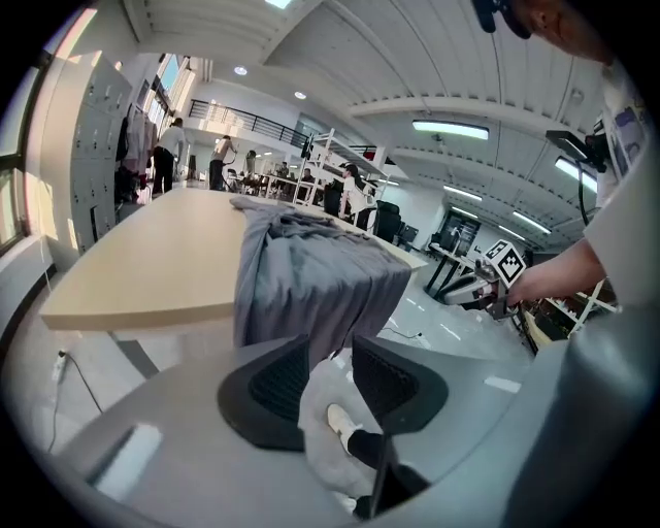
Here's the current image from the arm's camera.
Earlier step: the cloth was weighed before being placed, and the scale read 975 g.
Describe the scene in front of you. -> A grey piece of fabric is draped over the edge of a light wooden-coloured table in a large, bright indoor space. Several people are in the background near lockers, hanging clothes and shelving. At the right, a person is reaching out an arm toward a device with a black-and-white marker on it.
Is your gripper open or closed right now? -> It is open.
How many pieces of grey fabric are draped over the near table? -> There is one piece of grey fabric on the table.
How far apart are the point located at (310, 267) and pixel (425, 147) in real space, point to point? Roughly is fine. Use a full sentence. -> The straight-line distance between the point located at (310, 267) and pixel (425, 147) is 455 centimeters.
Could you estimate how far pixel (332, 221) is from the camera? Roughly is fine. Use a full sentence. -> Along the camera's viewing axis, pixel (332, 221) is 66 centimeters out.
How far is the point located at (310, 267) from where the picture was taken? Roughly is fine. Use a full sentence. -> The camera sees the point located at (310, 267) at a depth of 25 centimeters.
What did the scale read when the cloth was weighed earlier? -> 975 g
